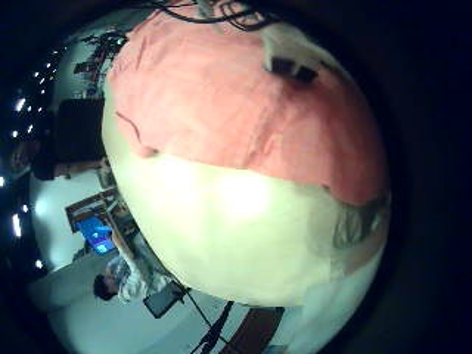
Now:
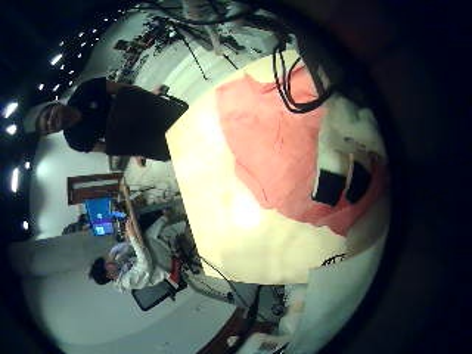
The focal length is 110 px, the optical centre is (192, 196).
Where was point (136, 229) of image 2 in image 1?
[122, 238]
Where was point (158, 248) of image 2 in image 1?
[149, 253]
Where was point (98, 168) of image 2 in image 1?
[91, 191]
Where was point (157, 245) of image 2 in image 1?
[147, 251]
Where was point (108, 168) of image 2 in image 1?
[100, 188]
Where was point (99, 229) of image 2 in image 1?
[101, 247]
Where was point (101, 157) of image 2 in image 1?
[91, 180]
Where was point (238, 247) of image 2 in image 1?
[176, 248]
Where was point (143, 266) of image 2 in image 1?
[136, 275]
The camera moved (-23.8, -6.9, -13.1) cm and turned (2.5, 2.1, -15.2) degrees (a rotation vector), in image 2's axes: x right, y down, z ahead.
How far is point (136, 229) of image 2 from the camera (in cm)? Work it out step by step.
In image 1: (122, 238)
Lens distortion: too large to triangulate
Depth ≈ 94.8 cm
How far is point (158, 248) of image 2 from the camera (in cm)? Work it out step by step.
In image 1: (149, 253)
Lens distortion: too large to triangulate
Depth ≈ 103.7 cm
